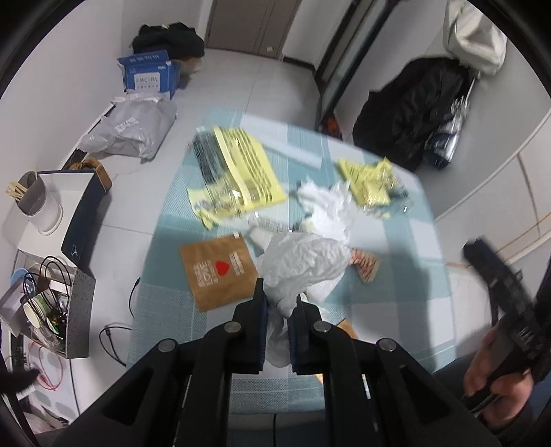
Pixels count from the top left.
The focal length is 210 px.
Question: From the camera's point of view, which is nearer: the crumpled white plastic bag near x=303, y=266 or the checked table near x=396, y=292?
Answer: The crumpled white plastic bag

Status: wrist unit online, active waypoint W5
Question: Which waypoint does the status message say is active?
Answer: The active waypoint is W5.

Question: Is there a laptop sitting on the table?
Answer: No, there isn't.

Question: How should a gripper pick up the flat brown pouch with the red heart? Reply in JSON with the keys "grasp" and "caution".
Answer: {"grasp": "pinch one edge of the pouch and lift gently", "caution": "it lies flat, so avoid pressing hard into the table"}

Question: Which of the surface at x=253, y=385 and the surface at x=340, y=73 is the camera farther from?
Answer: The surface at x=340, y=73

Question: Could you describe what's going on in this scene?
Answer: A dark gripper reaches over a pale checked table and seems to be holding a crumpled white plastic bag. Around it lie assorted packets and pouches, and more containers and bags sit on the floor and at the sides of the room.

